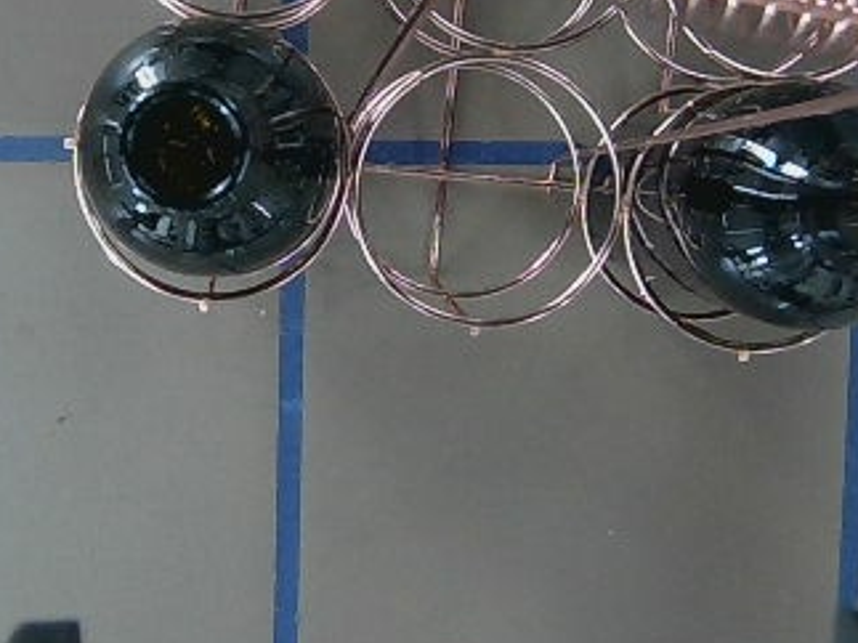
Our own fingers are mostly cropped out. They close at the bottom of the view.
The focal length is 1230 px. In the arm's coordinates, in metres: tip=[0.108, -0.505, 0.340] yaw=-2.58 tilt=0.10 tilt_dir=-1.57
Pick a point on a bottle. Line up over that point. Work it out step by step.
Bottle: pixel (811, 219)
Where the gripper would land: (348, 321)
Gap right in the picture ≈ 0.115 m
Gap up in the picture ≈ 0.047 m
Picture right, in the arm's axes = (cos(yaw), sin(yaw)) = (cos(-2.58), sin(-2.58)) = (-0.846, -0.533)
Picture up, in the arm's axes = (-sin(yaw), cos(yaw)) = (0.533, -0.846)
Move = gap right · picture right + gap up · picture up = 0.115 · (-0.846, -0.533) + 0.047 · (0.533, -0.846) = (-0.072, -0.101) m
Target = tip + move = (0.108, -0.505) + (-0.072, -0.101) = (0.036, -0.606) m
Distance to move = √((-0.072)² + (-0.101)²) = 0.124 m
Lined up before moving (within 0.02 m)? 0.124 ≥ 0.02, so no
